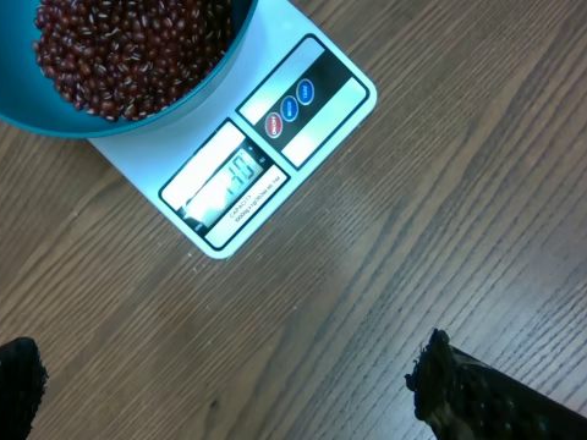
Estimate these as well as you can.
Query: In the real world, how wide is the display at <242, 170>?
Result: Just about 2.0 centimetres.
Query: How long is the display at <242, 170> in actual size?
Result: I'd guess 5.3 centimetres.
